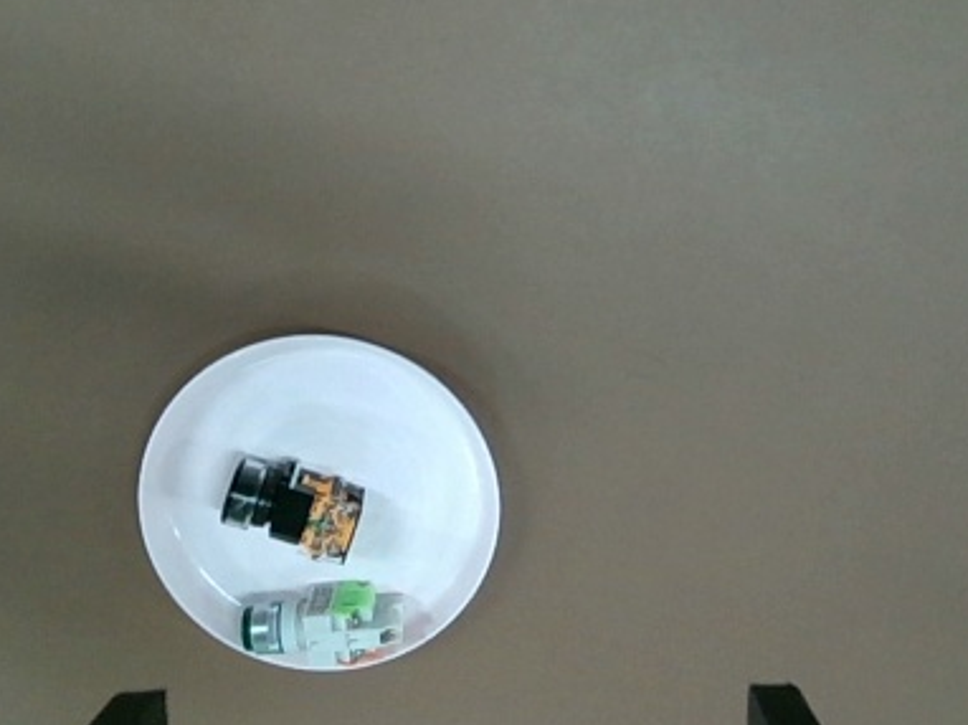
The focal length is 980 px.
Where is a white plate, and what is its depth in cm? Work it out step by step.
Location: (328, 401)
Endpoints: (140, 501), (497, 501)
Span in the image = 497 - 140 = 357 px
Real span ≈ 18.2 cm
Depth = focal length · real span / span in the image = 980 · 18.2 / 357 = 50.0 cm
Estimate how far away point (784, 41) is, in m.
0.472
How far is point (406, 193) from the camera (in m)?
0.482
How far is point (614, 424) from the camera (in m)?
0.515
